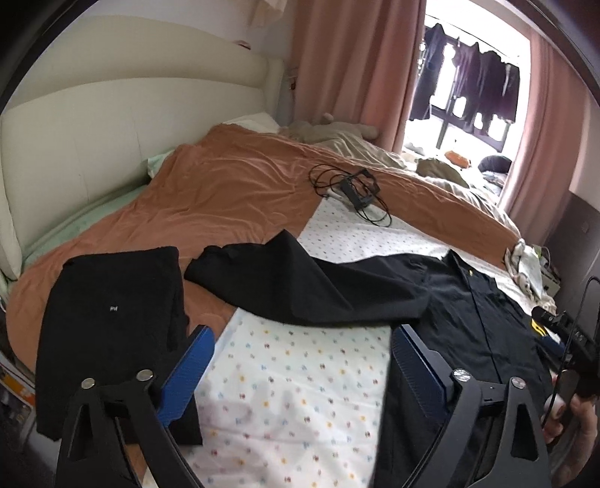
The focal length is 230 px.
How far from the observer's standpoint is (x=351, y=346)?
0.330m

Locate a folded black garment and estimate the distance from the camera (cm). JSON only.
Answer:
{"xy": [113, 323], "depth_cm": 22.2}

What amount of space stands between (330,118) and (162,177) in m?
1.132

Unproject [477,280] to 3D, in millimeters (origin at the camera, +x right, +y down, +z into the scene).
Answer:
(542, 62, 561)

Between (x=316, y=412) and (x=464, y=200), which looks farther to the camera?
(x=464, y=200)

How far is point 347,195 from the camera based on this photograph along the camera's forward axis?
0.696 meters

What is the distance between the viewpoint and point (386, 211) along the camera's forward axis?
74.0cm

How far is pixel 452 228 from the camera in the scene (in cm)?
75.2

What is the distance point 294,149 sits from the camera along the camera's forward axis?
77.0 cm

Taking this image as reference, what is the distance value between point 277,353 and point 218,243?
278 millimetres

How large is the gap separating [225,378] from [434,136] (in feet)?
8.663

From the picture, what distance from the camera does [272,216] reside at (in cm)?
60.3

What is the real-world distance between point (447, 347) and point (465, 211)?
0.663 meters

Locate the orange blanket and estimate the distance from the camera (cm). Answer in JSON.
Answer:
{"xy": [225, 195], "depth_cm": 58.9}

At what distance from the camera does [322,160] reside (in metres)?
0.780

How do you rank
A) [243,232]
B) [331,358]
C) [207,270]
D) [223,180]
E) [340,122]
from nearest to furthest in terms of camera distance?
[331,358] → [207,270] → [243,232] → [223,180] → [340,122]

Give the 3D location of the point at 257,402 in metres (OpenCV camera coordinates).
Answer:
(-0.052, 0.167, 0.233)

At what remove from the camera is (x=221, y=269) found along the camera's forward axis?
0.391 meters

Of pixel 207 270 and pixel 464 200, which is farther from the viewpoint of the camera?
pixel 464 200
